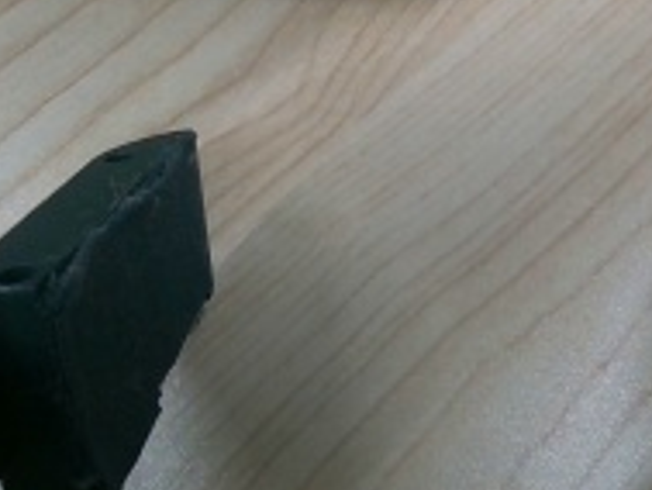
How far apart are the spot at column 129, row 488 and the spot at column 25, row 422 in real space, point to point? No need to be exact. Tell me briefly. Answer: About 3 cm.
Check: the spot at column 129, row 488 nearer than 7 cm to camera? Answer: no
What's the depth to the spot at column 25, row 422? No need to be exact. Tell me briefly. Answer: That's 7 cm.
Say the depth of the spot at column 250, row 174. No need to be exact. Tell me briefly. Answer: I'd estimate 11 cm.
